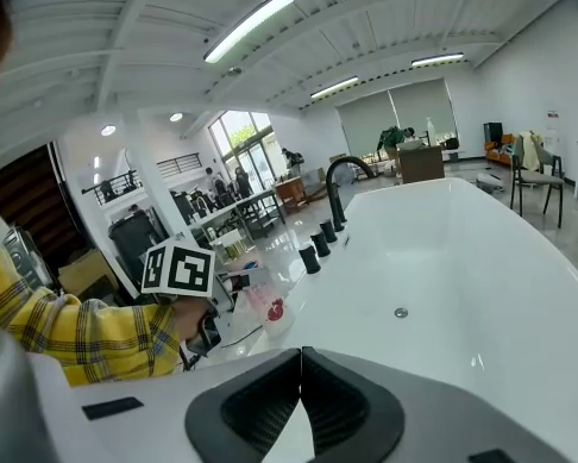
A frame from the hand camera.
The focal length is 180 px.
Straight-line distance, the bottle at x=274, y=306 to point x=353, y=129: 6.38 m.
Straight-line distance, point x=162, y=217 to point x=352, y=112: 5.88 m.
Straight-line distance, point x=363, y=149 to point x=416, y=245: 5.36 m.
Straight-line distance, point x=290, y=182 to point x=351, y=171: 2.44 m.
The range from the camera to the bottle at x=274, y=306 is 0.33 m.
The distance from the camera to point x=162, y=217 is 2.12 m.
